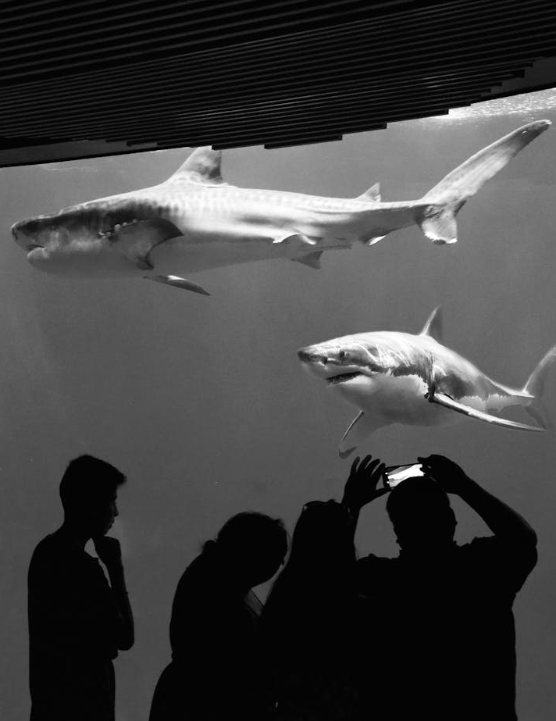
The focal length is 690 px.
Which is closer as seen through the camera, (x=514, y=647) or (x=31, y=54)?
(x=514, y=647)

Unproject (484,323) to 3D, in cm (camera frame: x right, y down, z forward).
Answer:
(916, -166, 3084)

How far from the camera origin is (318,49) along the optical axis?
3.06 meters

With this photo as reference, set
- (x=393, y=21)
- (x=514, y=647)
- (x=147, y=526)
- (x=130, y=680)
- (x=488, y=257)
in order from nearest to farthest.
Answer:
(x=514, y=647) → (x=393, y=21) → (x=130, y=680) → (x=147, y=526) → (x=488, y=257)

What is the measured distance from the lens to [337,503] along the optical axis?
8.60 feet

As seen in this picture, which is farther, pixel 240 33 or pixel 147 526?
pixel 147 526

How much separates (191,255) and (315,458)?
74.0ft

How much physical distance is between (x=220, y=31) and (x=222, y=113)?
42.3 inches

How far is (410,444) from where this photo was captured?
27896 millimetres

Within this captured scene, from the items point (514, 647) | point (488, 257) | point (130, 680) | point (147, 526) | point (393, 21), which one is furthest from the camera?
point (488, 257)

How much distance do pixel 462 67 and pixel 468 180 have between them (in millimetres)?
872

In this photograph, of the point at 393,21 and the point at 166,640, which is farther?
the point at 166,640

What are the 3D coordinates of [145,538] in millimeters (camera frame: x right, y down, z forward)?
(-3964, 5333, 20758)

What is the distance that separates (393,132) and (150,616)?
15946mm

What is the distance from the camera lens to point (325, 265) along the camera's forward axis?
2968cm

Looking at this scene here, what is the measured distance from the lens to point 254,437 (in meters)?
27.6

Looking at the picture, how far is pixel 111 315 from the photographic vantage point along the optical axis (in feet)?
83.5

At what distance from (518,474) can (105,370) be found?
17367 mm

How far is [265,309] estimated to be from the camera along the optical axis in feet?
97.2

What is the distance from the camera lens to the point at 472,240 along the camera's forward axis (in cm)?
3102

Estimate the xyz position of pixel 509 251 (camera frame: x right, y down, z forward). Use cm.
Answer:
(1039, -487, 3123)

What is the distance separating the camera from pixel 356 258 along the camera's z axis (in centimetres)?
3038

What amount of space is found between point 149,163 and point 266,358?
430 inches
